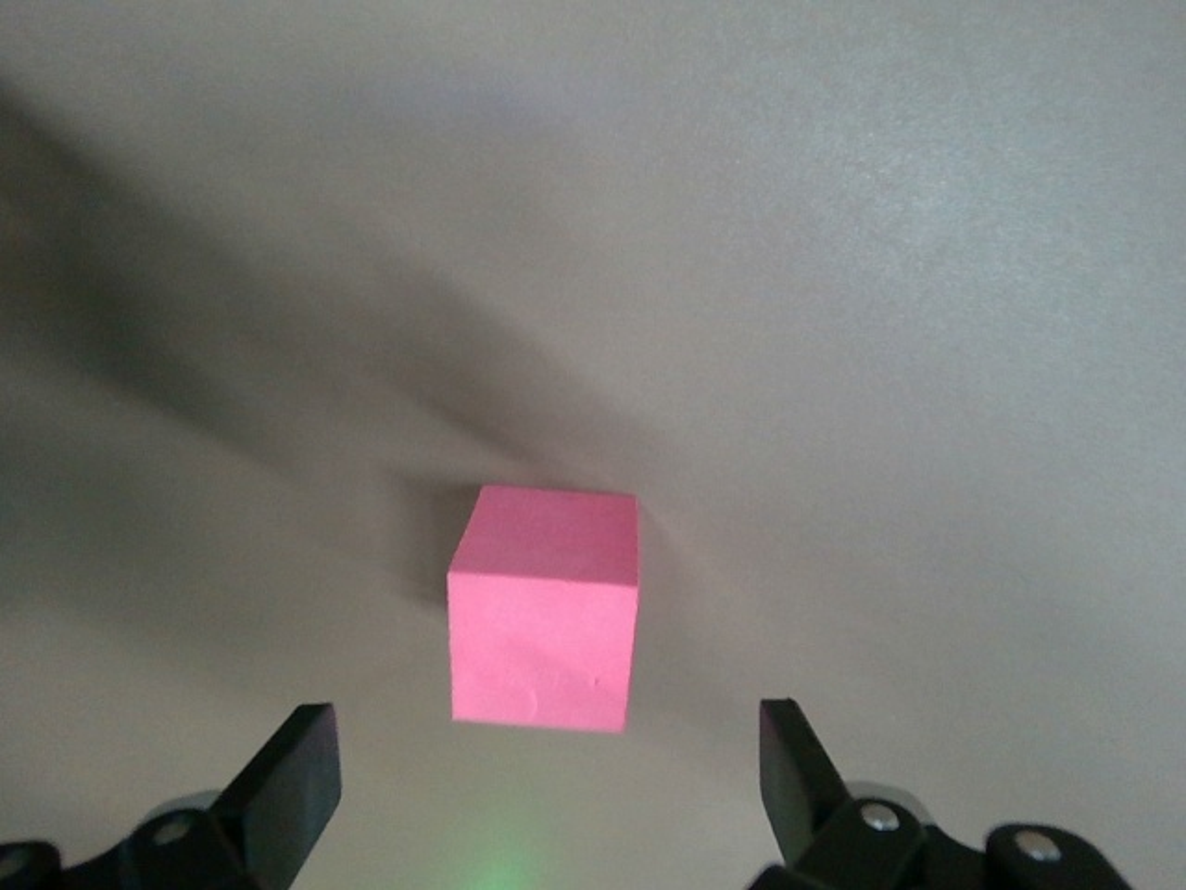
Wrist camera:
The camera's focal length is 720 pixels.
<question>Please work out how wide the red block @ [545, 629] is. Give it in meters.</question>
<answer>0.058 m or so.</answer>
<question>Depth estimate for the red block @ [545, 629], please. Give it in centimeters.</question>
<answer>That's 22.2 cm.</answer>
